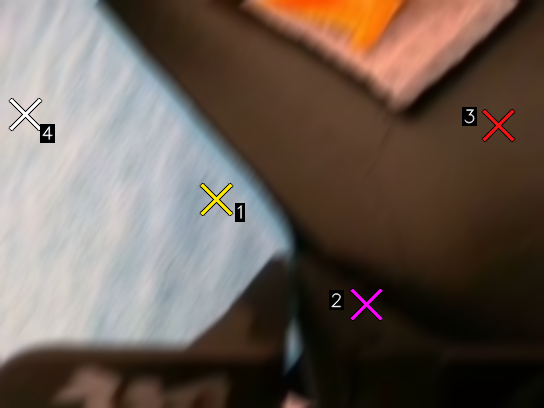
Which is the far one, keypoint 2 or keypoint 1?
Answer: keypoint 1
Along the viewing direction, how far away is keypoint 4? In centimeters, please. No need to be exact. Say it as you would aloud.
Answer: twenty-one centimetres
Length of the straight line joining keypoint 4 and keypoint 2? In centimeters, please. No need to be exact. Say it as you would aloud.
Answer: twenty-three centimetres
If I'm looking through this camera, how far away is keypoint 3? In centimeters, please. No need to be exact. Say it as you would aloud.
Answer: ten centimetres
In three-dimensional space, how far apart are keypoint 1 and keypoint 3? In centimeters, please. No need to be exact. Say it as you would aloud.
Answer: nine centimetres
